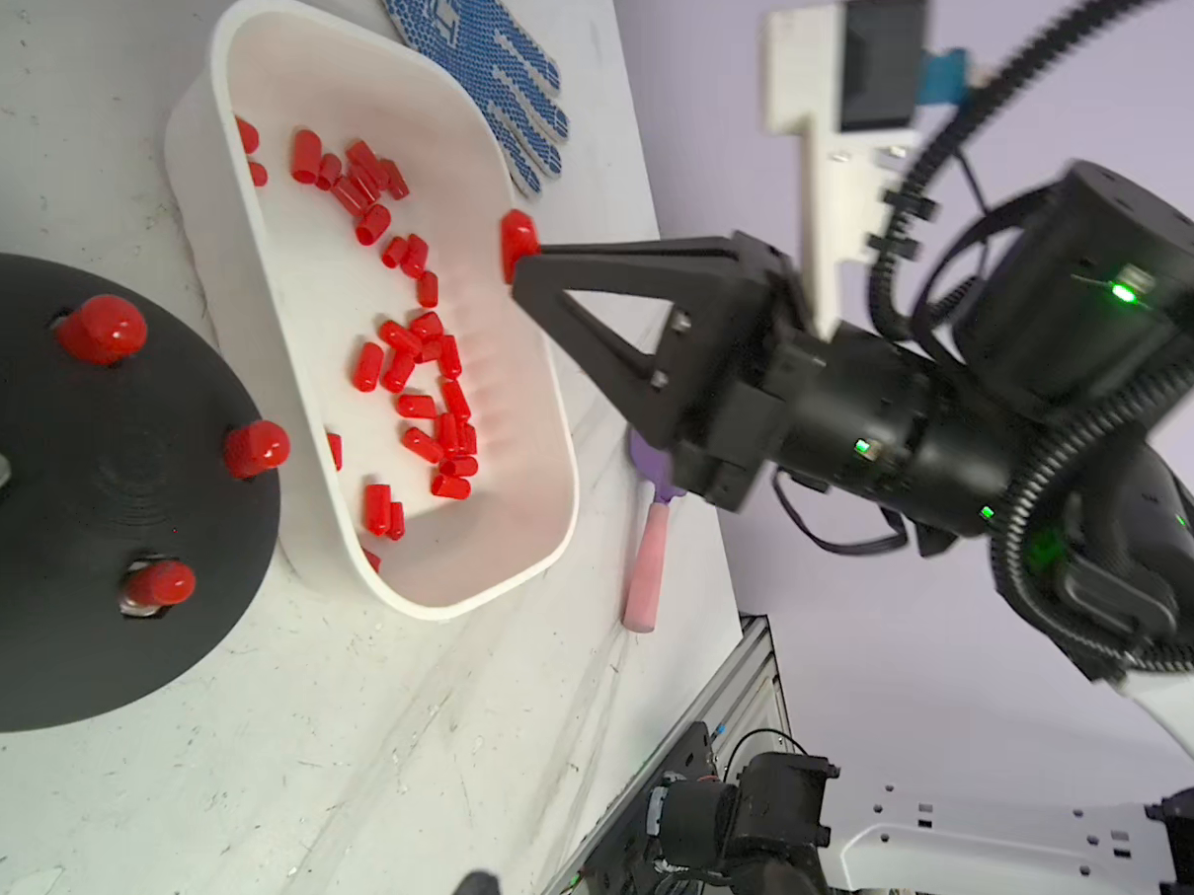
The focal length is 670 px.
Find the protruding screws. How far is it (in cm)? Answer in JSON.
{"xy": [103, 327], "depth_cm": 14.8}
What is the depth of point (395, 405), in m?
0.37
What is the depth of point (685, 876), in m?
0.52
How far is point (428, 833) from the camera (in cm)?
36.0
